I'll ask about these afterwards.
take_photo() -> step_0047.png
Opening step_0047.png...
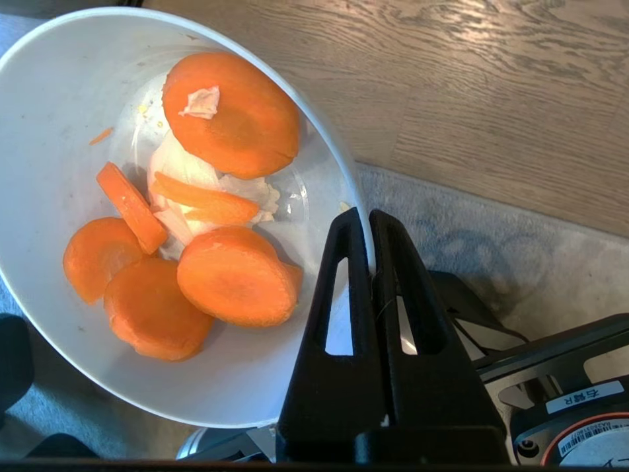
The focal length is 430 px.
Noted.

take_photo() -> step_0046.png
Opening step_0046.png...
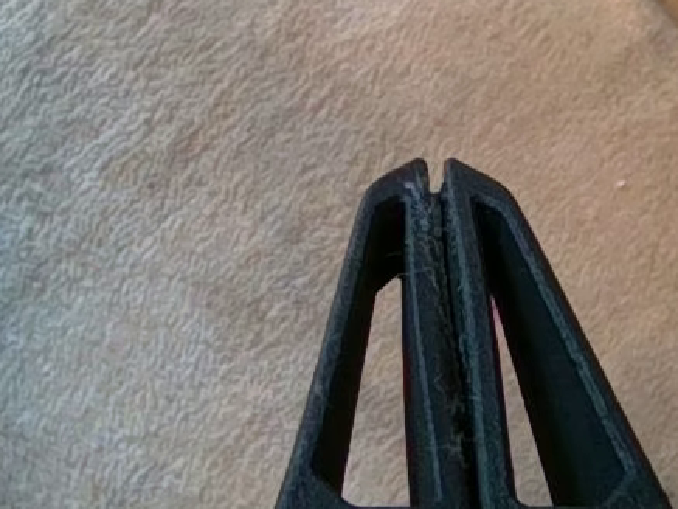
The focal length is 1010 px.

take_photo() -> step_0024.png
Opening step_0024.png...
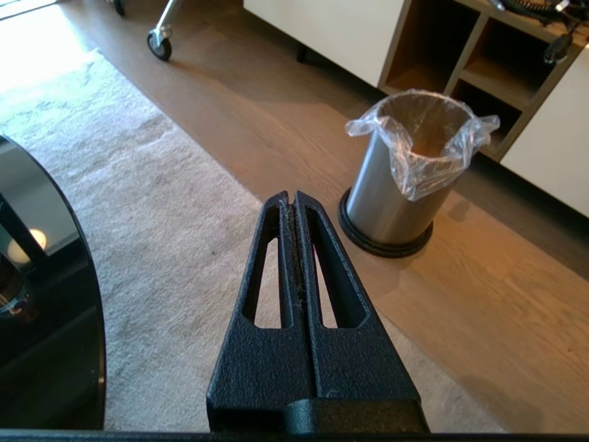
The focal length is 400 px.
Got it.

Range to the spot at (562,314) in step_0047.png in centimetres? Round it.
Maybe 74 cm.
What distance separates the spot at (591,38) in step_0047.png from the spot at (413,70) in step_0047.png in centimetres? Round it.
The distance is about 26 cm.
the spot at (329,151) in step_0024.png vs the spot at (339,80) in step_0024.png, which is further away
I'd go with the spot at (339,80) in step_0024.png.
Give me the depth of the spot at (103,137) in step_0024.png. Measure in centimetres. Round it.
111 cm, roughly.
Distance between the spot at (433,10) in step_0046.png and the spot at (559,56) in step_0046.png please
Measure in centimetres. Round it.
~9 cm
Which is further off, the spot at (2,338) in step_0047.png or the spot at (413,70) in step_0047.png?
That's the spot at (2,338) in step_0047.png.
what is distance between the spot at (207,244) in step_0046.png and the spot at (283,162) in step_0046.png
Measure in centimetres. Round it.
Straight line: 8 cm.
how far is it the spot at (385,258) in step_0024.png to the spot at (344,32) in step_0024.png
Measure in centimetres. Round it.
I'd say 66 cm.
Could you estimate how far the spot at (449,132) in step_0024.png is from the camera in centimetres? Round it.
85 cm or so.
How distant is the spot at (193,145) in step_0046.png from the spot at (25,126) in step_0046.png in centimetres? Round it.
About 11 cm.
